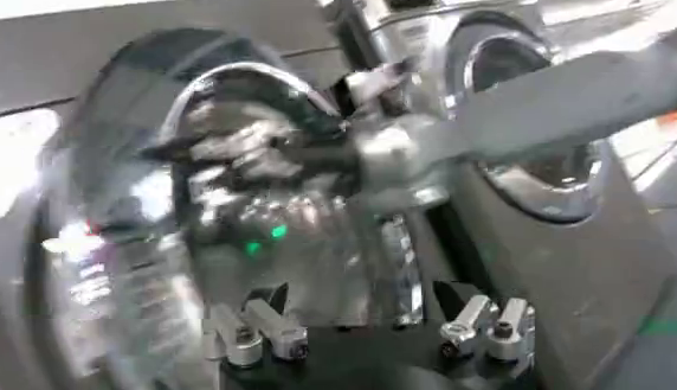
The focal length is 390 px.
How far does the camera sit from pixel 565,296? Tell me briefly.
0.821 m.
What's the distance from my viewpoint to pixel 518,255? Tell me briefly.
0.807 m or so.
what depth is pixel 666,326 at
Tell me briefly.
Approximately 0.848 m.
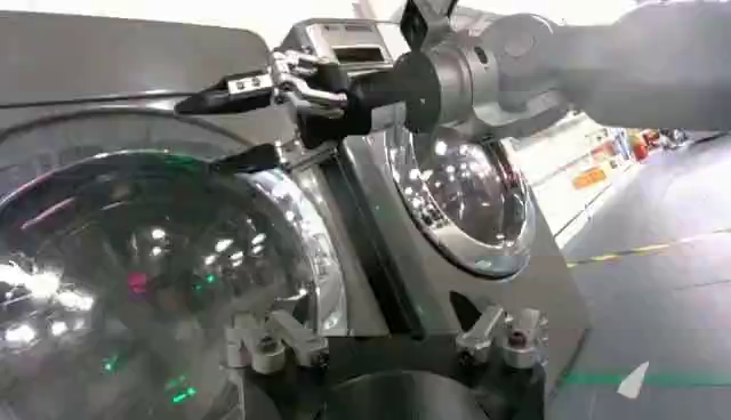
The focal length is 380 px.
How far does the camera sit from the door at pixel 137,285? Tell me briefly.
0.505 m.
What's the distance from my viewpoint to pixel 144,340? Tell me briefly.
0.485 m or so.
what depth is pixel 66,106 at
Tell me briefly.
Approximately 0.496 m.
